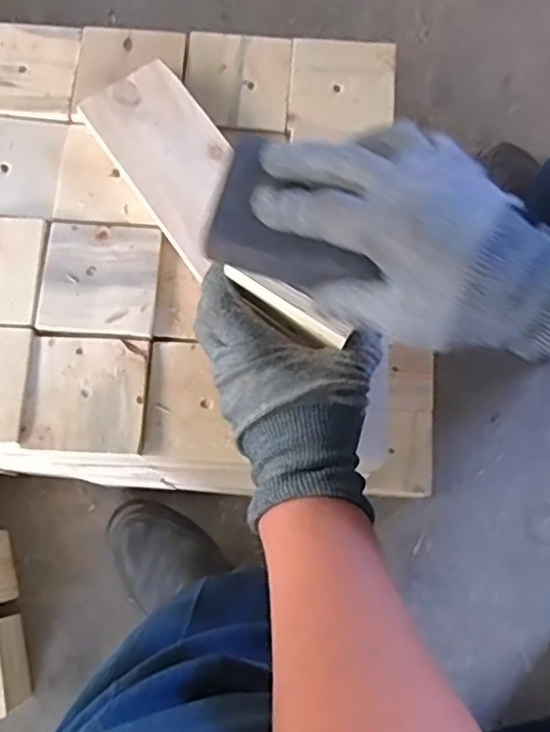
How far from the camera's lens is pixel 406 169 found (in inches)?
14.04

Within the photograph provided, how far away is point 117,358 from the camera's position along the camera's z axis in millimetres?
512

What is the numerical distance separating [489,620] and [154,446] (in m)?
0.471

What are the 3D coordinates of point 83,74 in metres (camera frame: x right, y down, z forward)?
(-0.166, -0.253, 0.576)

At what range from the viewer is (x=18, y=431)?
493 mm

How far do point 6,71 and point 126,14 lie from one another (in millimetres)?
444

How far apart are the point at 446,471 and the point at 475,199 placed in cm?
50.8

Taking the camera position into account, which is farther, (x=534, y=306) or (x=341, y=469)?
(x=341, y=469)

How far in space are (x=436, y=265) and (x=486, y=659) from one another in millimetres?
574

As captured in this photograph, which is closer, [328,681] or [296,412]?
[328,681]

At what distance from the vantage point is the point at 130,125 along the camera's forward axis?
21.46 inches

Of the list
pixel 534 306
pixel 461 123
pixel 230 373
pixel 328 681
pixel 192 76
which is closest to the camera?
pixel 328 681

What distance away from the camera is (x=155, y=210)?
1.748ft

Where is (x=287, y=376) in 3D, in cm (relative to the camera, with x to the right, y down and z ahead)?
(0.8, 0.6, 41.3)

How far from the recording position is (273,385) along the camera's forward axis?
413 millimetres

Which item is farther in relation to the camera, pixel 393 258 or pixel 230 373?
pixel 230 373

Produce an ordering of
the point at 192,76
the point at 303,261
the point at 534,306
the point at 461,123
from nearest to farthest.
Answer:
the point at 534,306, the point at 303,261, the point at 192,76, the point at 461,123

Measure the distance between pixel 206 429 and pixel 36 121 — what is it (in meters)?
0.303

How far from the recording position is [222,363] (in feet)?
1.430

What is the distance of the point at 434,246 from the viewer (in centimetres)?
33.3

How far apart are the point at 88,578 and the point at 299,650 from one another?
0.511m

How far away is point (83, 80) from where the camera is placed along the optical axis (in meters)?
0.575

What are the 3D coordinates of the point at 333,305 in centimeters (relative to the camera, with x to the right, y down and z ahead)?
(3.4, -3.6, 39.5)
